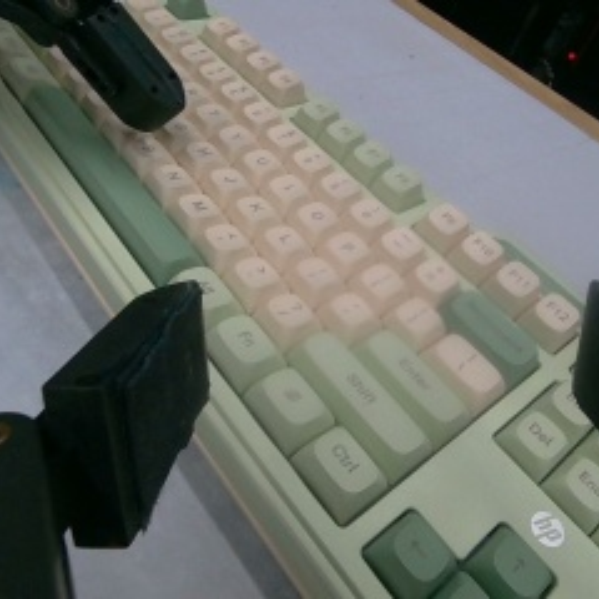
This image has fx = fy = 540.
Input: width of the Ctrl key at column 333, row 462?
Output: 21mm.
